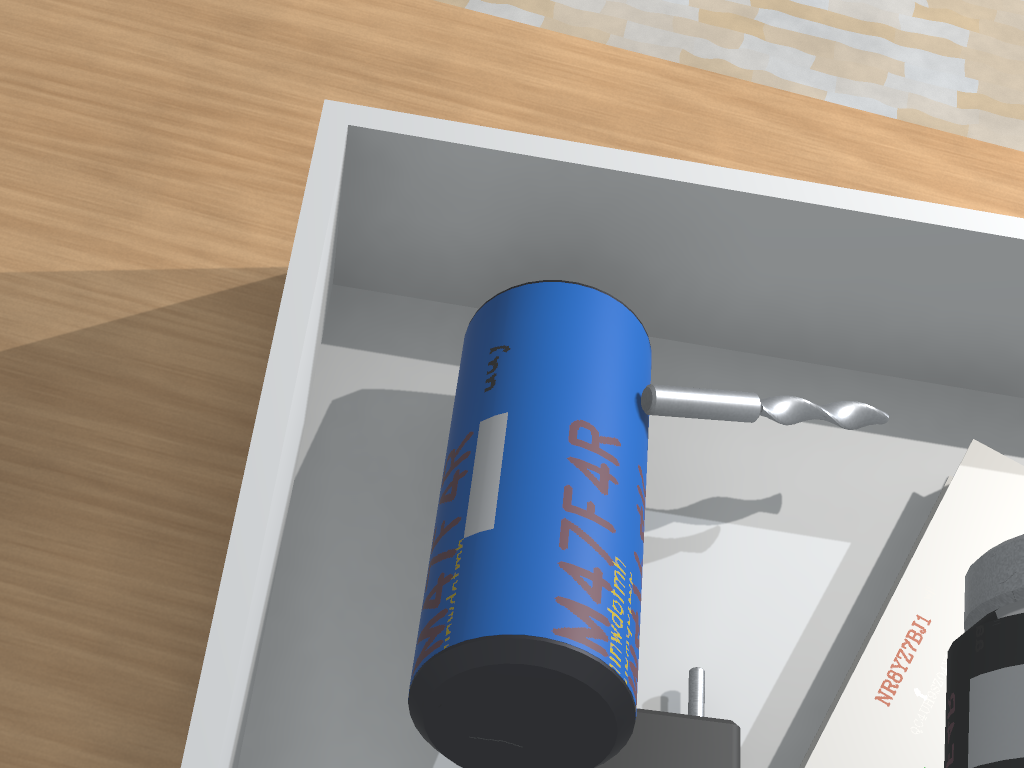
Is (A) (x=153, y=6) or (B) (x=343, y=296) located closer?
(B) (x=343, y=296)

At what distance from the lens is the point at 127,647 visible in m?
0.487

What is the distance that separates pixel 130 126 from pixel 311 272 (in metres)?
0.144

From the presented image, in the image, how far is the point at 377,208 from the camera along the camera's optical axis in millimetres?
526

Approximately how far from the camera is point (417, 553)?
0.511 metres

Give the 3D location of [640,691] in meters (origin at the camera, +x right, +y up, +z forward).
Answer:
(0.034, -0.082, 0.497)

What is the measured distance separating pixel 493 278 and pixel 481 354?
0.188 feet

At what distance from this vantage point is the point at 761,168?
2.005ft

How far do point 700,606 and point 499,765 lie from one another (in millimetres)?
98

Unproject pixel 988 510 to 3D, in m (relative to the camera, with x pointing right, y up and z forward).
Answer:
(0.133, -0.035, 0.519)

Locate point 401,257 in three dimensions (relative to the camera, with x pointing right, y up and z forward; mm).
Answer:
(-32, 37, 543)

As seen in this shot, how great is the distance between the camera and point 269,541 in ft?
1.471

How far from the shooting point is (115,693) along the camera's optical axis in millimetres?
479

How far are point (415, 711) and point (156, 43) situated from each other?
0.272m

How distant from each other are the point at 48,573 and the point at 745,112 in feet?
0.915

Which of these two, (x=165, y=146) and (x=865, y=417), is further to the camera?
(x=165, y=146)

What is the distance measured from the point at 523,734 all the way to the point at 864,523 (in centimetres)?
15.1

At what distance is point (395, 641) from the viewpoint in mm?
495

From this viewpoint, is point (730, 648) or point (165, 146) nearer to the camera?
point (730, 648)

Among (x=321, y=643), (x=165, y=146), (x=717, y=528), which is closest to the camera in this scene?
(x=321, y=643)

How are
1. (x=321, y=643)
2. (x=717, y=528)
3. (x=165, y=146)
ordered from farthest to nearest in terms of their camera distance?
1. (x=165, y=146)
2. (x=717, y=528)
3. (x=321, y=643)

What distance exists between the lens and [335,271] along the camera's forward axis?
21.73 inches

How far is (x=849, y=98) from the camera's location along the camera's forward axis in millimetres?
1527
